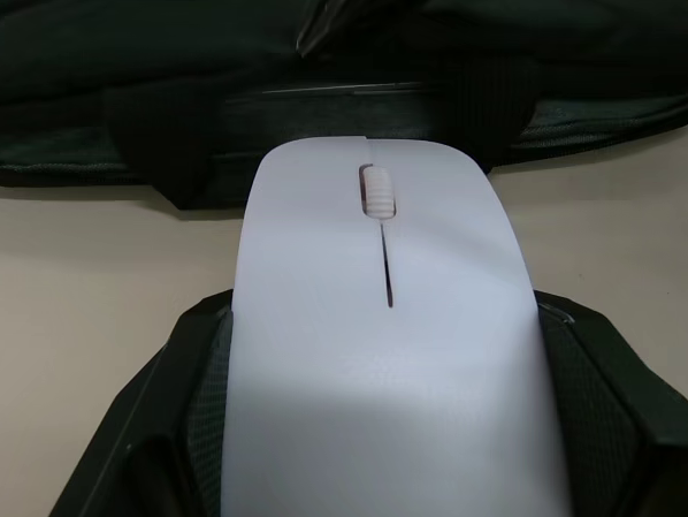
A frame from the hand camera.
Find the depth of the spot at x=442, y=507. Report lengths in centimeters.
~6.8 cm
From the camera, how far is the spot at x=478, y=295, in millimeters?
~84 mm
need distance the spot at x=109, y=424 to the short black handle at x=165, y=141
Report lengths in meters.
~0.125 m
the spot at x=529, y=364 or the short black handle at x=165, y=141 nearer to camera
the spot at x=529, y=364
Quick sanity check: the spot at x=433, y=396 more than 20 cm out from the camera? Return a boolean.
false
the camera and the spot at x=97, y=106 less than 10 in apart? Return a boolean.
true
